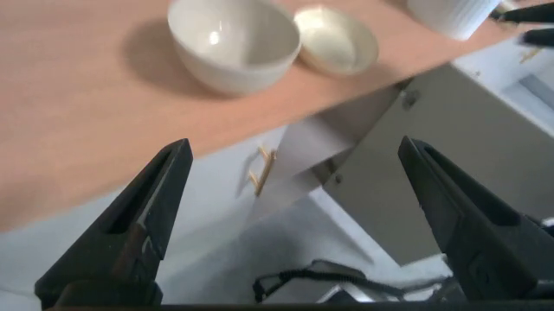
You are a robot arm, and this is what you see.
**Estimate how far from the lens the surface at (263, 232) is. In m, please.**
1.050

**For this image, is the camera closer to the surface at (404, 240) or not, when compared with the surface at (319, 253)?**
Yes.

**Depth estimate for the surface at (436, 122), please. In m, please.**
0.641

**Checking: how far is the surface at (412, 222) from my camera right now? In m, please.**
0.843

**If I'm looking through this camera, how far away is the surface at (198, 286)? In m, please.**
0.908

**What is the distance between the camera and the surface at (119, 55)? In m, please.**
0.314

